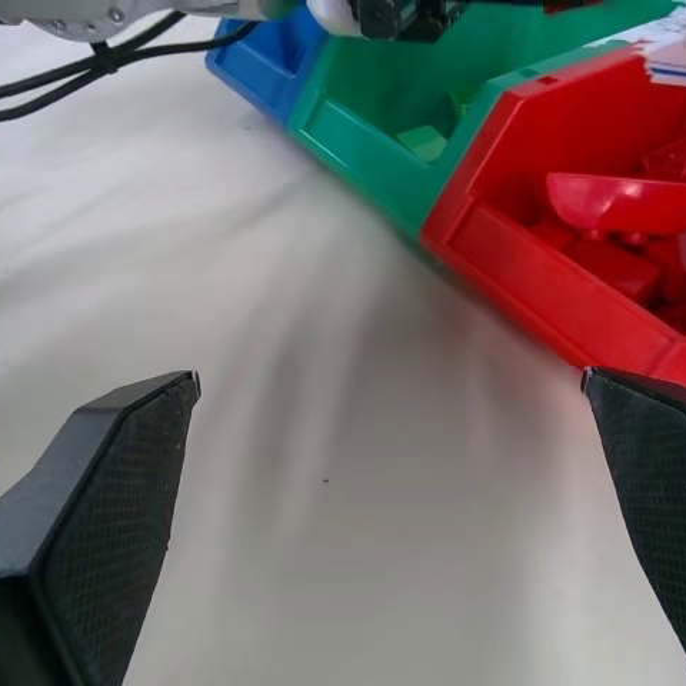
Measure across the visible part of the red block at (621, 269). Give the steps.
Real span ≈ 3.3 cm
Endpoints: (575, 244), (655, 288)
Span in the image = sqrt((655 - 575)^2 + (288 - 244)^2) = 91 px
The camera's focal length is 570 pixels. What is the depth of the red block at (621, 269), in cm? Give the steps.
Depth = focal length * real span / span in the image = 570 * 3.3 / 91 = 20.7 cm
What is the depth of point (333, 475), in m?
0.196
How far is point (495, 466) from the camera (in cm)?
19.3
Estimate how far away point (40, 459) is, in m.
0.067
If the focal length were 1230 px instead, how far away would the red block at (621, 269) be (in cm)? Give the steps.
Depth = focal length * real span / span in the image = 1230 * 3.3 / 91 = 44.6 cm
